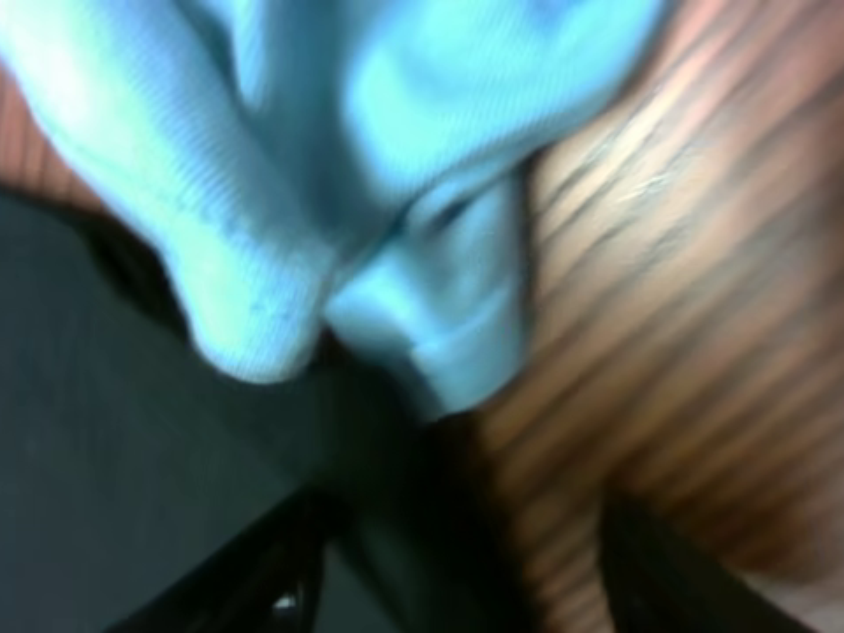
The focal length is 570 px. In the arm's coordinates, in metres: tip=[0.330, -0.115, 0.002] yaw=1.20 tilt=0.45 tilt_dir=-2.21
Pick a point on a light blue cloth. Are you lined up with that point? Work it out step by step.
Light blue cloth: at (370, 176)
Going straight down, the gripper lands at: (471, 507)
Gap right in the picture ≈ -0.010 m
Gap up in the picture ≈ 0.056 m
Picture right, in the arm's axes = (cos(yaw), sin(yaw)) = (cos(1.20), sin(1.20)) = (0.362, 0.932)
Picture up, in the arm's axes = (-sin(yaw), cos(yaw)) = (-0.932, 0.362)
Move = gap right × picture right + gap up × picture up = -0.010 × (0.362, 0.932) + 0.056 × (-0.932, 0.362) = (-0.056, 0.011) m
Target = tip + move = (0.330, -0.115) + (-0.056, 0.011) = (0.274, -0.104) m
Distance to move = √((-0.056)² + 0.011²) = 0.057 m
Lined up (within 0.02 m)? 0.057 ≥ 0.02, so no
